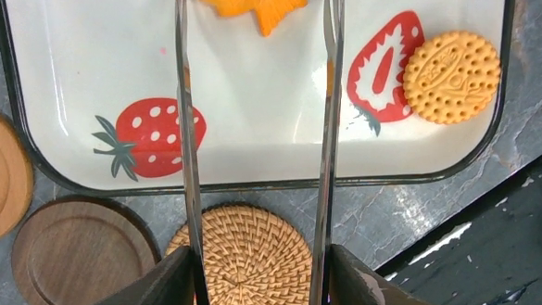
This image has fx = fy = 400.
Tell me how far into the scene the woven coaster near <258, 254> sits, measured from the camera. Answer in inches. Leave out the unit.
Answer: 9.7
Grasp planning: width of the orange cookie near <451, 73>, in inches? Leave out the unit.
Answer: 1.9
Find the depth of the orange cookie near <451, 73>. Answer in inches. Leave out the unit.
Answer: 8.3
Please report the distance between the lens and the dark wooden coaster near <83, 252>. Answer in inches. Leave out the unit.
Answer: 9.6
